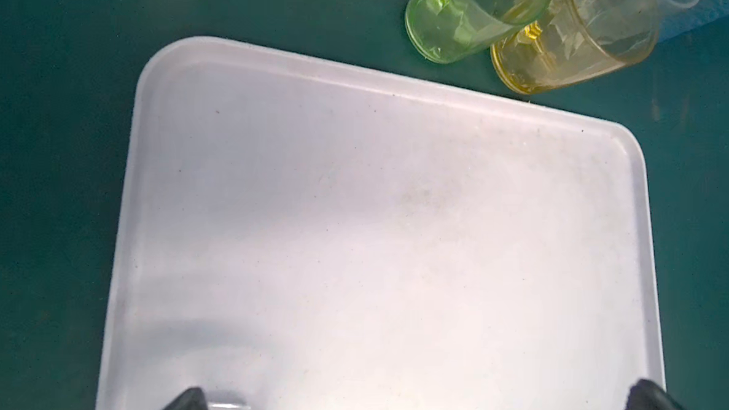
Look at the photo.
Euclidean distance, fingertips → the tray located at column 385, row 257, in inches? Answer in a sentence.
The distance separating the tray located at column 385, row 257 from the fingertips is 6.4 inches.
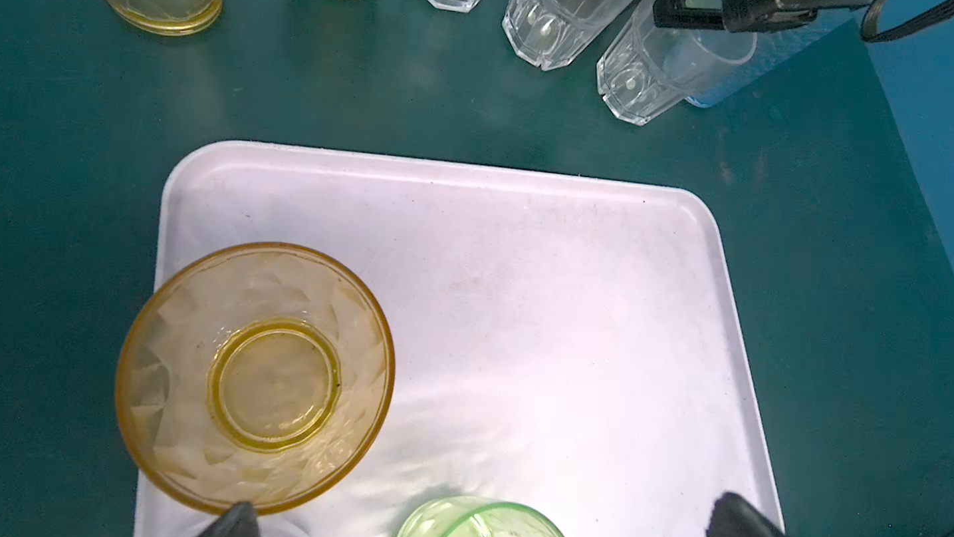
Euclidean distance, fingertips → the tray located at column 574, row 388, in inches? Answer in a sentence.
The distance separating the tray located at column 574, row 388 from the fingertips is 8.1 inches.
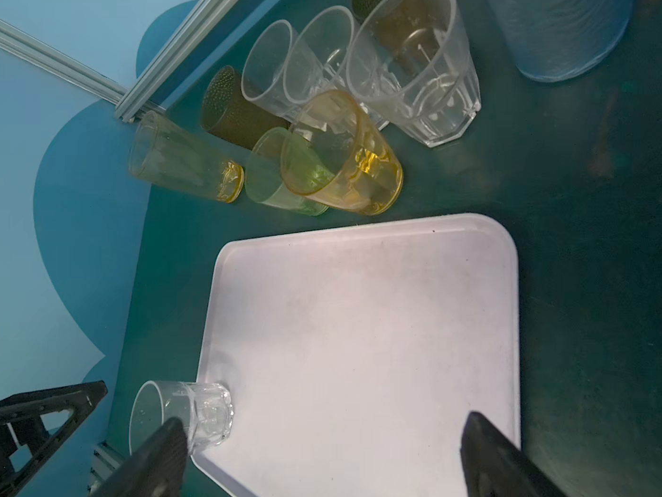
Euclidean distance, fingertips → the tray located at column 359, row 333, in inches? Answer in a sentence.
The distance separating the tray located at column 359, row 333 from the fingertips is 8.1 inches.
